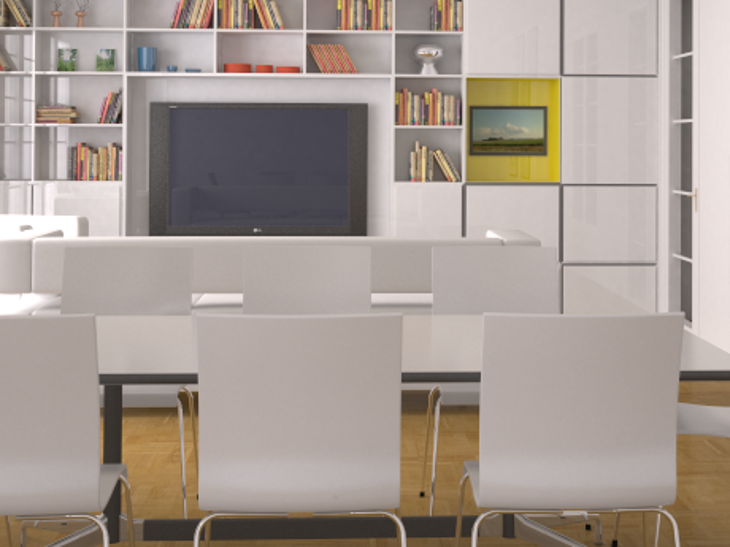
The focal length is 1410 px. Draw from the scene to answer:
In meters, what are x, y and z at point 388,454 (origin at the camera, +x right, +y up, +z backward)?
(0.06, -0.42, -3.38)

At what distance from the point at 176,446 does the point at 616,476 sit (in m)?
3.20

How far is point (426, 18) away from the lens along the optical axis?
35.3 ft

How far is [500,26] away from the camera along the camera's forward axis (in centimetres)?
1048

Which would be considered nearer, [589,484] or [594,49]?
[589,484]

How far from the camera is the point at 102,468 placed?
3.72m

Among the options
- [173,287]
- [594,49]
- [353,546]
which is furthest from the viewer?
[594,49]

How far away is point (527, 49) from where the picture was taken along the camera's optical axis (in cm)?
1051

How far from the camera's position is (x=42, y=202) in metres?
10.6

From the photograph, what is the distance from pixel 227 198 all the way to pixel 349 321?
764cm

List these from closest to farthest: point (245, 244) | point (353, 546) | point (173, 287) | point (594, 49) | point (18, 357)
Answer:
point (18, 357)
point (353, 546)
point (173, 287)
point (245, 244)
point (594, 49)

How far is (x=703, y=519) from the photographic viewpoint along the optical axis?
5.02 metres

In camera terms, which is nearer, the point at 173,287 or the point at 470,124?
the point at 173,287

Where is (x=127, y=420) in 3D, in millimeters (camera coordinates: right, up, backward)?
(-1113, -685, -6793)

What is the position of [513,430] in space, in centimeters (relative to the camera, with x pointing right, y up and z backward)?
(35, -37, -337)

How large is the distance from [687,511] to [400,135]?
6.10 m

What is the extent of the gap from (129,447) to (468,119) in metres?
5.34

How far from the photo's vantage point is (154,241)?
22.2 ft

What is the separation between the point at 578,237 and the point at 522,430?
24.3 ft

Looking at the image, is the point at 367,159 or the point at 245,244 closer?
the point at 245,244

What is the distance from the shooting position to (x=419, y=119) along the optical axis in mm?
10592

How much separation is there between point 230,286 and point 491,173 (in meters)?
4.47

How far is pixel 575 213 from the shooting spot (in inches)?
418
